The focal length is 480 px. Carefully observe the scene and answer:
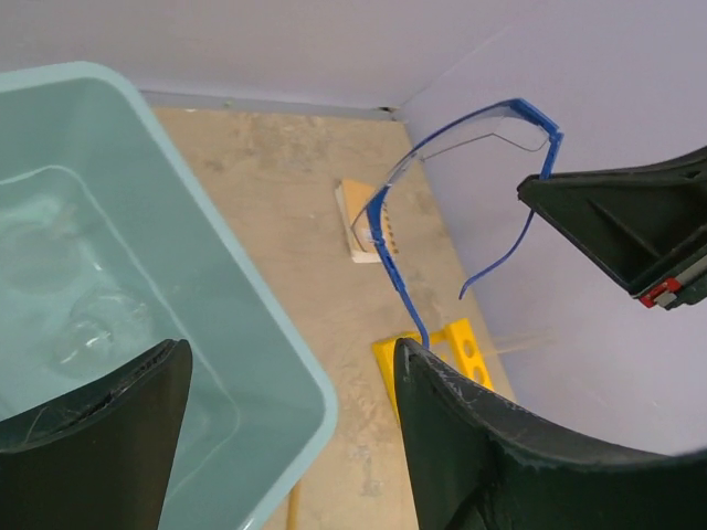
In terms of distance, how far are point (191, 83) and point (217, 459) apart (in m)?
0.397

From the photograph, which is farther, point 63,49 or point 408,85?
point 408,85

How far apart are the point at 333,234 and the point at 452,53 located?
1.141 feet

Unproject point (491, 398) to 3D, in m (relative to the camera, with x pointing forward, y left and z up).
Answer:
(0.098, -0.027, -0.027)

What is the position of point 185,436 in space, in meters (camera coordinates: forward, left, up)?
(0.384, 0.141, -0.144)

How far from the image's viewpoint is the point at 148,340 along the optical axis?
388mm

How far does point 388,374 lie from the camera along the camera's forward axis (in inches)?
22.64

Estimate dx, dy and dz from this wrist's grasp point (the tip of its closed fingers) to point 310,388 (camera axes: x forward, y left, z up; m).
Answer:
(0.176, 0.010, -0.058)

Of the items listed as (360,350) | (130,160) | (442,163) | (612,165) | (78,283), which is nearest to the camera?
(130,160)

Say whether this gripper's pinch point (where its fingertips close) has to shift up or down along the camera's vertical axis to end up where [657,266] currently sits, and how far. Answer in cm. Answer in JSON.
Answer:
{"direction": "up", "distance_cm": 2.5}

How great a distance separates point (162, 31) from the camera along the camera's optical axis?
425mm

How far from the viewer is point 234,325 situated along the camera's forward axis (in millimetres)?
338

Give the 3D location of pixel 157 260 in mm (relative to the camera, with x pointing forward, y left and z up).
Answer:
(352, 150, 4)

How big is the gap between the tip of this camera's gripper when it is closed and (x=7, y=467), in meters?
0.094

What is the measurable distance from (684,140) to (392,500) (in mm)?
545

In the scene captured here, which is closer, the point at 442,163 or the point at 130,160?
the point at 130,160

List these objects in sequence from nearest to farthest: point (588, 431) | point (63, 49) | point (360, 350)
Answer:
point (63, 49), point (360, 350), point (588, 431)

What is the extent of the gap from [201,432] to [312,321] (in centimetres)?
18.0

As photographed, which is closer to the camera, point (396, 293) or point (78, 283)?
point (78, 283)

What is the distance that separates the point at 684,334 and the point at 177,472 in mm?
621

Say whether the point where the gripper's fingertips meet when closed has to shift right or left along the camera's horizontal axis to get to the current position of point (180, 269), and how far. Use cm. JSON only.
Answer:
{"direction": "left", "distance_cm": 10.8}

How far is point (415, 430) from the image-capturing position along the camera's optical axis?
0.119 meters

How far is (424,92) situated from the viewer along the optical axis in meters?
0.803

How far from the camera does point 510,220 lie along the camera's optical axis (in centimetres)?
74.6

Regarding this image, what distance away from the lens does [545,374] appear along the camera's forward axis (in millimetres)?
746

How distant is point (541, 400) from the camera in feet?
2.471

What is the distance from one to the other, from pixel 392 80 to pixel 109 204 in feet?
1.669
